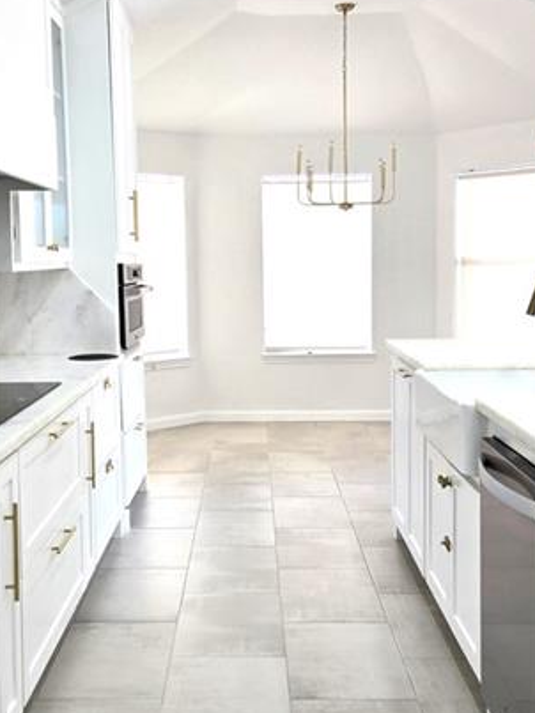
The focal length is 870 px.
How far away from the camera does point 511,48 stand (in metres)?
5.30

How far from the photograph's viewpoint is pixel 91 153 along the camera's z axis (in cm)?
419

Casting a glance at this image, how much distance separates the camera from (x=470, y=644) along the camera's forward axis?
2.65m

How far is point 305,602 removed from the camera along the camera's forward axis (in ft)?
11.6

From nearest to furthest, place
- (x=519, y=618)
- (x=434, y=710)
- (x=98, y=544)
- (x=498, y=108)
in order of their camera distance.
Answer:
(x=519, y=618)
(x=434, y=710)
(x=98, y=544)
(x=498, y=108)

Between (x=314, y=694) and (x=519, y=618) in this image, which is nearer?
(x=519, y=618)

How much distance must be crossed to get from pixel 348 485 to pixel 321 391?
2.13 metres

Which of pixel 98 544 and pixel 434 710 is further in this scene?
pixel 98 544

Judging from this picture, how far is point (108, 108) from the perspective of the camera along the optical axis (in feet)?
13.7

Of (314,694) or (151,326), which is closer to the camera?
(314,694)

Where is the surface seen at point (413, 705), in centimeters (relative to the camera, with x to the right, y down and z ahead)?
(45, 107, 271)

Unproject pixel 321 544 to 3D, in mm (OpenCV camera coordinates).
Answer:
(259, 906, 4247)

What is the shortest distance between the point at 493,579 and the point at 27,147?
1.87 m

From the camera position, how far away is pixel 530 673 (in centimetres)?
203

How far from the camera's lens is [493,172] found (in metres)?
6.54

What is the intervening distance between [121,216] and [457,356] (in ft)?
6.13

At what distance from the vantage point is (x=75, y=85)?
413 cm

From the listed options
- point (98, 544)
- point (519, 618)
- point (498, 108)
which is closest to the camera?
point (519, 618)

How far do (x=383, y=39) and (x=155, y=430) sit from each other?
11.2ft

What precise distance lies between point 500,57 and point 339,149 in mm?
1883

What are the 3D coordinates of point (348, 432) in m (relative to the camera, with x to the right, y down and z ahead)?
(0.63, 0.60, 6.94)

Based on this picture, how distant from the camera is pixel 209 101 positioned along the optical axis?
261 inches

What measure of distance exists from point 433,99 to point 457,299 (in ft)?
5.09
